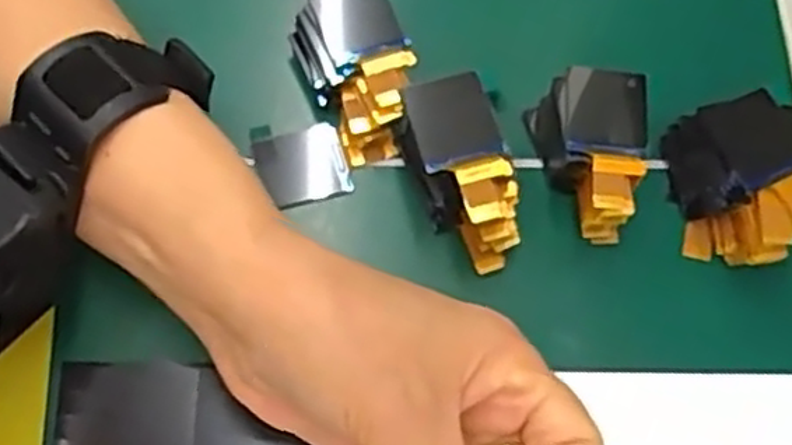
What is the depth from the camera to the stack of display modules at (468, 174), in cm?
31.4
